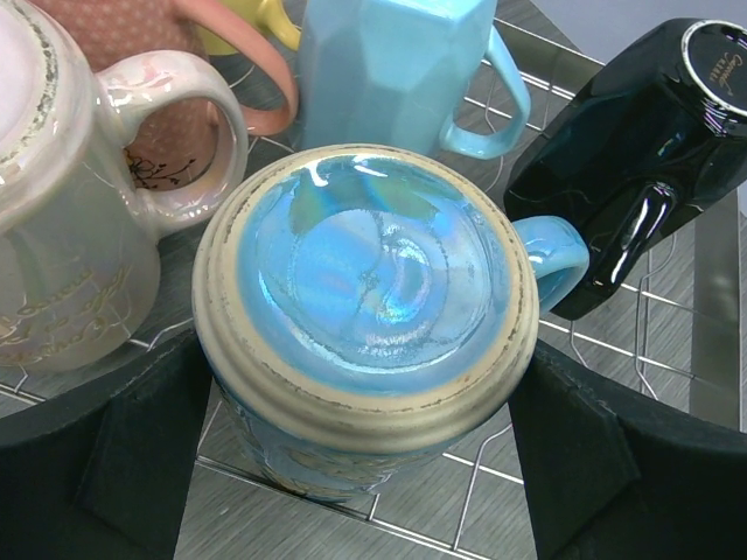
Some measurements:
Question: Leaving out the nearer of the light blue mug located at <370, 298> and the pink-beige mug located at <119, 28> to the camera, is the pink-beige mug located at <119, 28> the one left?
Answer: Yes

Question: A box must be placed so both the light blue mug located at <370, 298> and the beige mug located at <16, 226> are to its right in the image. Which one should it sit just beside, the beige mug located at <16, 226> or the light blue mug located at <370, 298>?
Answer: The beige mug

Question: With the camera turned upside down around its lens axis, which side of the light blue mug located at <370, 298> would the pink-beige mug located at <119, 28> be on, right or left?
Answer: Right

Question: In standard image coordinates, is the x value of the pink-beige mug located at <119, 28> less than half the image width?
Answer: Yes

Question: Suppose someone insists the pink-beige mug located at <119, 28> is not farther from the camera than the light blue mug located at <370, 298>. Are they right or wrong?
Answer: Wrong

